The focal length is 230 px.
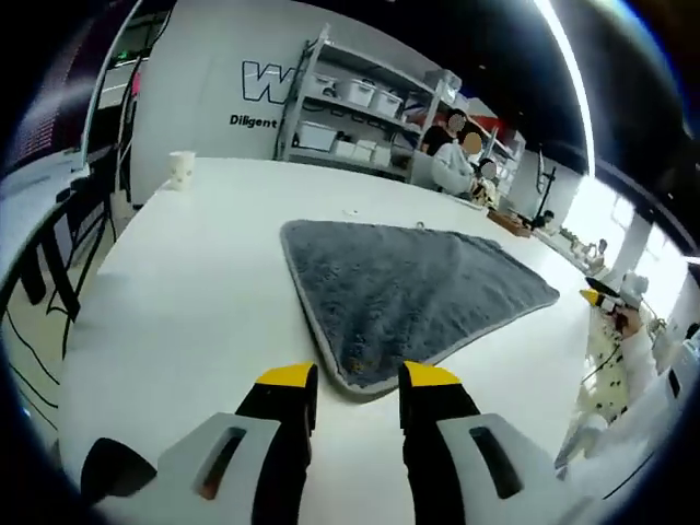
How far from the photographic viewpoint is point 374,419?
0.147 metres

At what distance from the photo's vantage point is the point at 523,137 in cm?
399.5

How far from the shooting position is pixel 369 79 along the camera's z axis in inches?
87.14

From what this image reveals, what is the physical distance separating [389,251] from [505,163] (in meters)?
5.075

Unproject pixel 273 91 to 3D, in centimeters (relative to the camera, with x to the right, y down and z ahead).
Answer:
(-86.5, -184.8, 188.1)

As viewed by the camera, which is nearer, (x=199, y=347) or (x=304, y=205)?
(x=199, y=347)

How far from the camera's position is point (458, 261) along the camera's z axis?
441 mm

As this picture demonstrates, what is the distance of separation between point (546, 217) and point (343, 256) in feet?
17.270

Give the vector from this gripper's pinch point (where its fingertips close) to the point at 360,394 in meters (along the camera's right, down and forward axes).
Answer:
(0.008, 0.055, 0.040)

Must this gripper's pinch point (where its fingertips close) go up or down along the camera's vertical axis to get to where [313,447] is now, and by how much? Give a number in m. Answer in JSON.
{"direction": "down", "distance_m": 0.073}

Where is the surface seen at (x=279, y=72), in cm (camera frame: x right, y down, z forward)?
(-80.4, -204.4, 176.6)

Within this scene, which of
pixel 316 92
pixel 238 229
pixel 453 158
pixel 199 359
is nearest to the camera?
pixel 199 359

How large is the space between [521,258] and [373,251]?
66.3 cm

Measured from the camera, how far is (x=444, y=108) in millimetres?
2483

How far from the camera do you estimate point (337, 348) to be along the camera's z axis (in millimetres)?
185

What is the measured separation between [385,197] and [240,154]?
2.124 meters

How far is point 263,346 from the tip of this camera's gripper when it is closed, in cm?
9.6

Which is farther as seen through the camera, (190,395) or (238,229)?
(238,229)

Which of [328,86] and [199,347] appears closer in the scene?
[199,347]

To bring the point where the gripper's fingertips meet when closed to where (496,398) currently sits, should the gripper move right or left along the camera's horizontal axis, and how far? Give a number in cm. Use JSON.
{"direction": "right", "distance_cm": 15.2}

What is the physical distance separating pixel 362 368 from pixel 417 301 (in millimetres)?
139

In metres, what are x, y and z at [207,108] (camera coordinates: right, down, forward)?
(-1.493, -1.563, 1.602)

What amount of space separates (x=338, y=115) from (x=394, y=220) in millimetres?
2476

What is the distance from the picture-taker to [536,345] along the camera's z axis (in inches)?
10.67

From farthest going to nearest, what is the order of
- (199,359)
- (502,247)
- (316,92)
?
(316,92) → (502,247) → (199,359)

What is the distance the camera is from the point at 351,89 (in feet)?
5.529

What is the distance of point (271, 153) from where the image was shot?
229.2 centimetres
